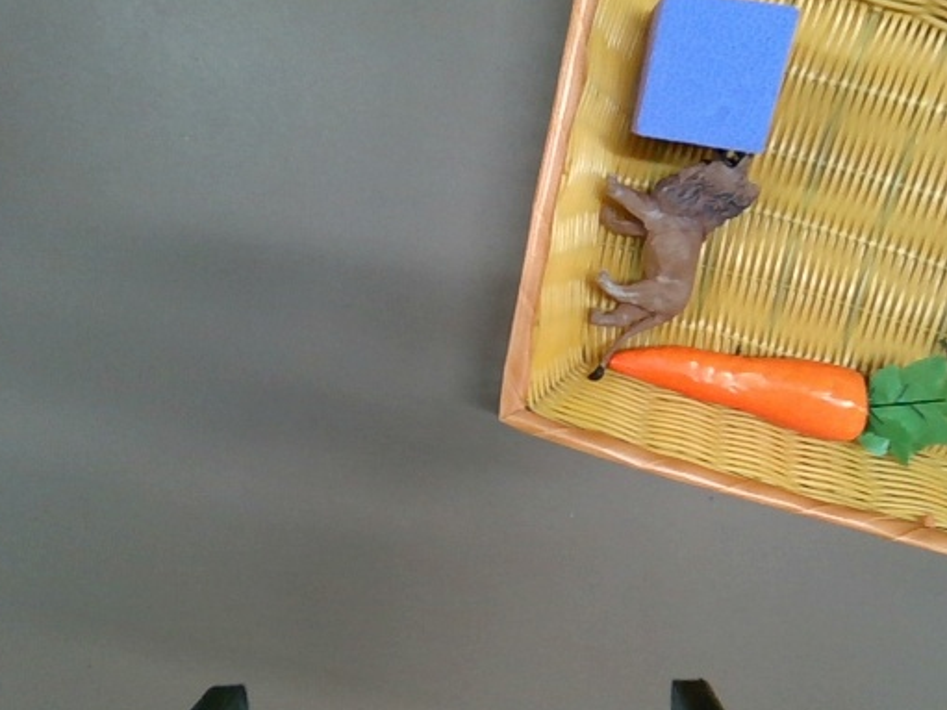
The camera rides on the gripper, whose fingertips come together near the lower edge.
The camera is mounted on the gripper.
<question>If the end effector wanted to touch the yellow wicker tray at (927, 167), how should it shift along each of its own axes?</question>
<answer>right 23.6 centimeters; up 17.4 centimeters; forward 23.4 centimeters</answer>
